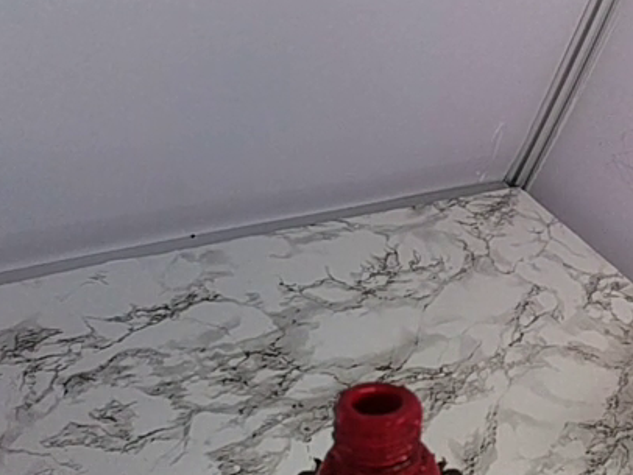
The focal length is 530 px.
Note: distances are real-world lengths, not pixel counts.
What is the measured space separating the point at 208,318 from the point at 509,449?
0.274 metres

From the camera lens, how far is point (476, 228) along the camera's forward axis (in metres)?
0.649

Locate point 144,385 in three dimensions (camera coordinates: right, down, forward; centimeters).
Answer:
(-12.9, 11.0, 36.9)

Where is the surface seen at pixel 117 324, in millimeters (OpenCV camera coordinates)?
(-162, 71, 405)

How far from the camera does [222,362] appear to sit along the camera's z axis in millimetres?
405

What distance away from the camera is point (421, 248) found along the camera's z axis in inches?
23.09

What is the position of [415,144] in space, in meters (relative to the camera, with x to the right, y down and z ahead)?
(0.123, -0.117, 0.641)

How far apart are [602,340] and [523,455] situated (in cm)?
21.6

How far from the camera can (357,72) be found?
521 mm

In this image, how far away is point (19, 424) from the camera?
0.314 meters

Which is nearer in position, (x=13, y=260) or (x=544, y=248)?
(x=13, y=260)

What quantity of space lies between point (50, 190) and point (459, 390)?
1.289ft

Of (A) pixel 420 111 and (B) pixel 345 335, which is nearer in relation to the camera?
(B) pixel 345 335

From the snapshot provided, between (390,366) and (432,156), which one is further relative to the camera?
(432,156)

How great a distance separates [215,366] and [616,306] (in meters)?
0.493

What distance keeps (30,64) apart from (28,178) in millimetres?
100

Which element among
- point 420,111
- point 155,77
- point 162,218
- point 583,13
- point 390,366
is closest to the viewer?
point 155,77

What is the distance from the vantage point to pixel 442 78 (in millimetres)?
588

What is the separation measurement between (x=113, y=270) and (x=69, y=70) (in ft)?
0.582

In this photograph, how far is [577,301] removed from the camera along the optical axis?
1.882ft

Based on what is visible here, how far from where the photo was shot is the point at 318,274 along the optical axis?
51.2 centimetres

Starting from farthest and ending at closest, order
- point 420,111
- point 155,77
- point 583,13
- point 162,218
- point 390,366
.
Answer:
point 583,13 → point 420,111 → point 162,218 → point 390,366 → point 155,77

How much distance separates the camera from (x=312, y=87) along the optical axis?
50.4cm
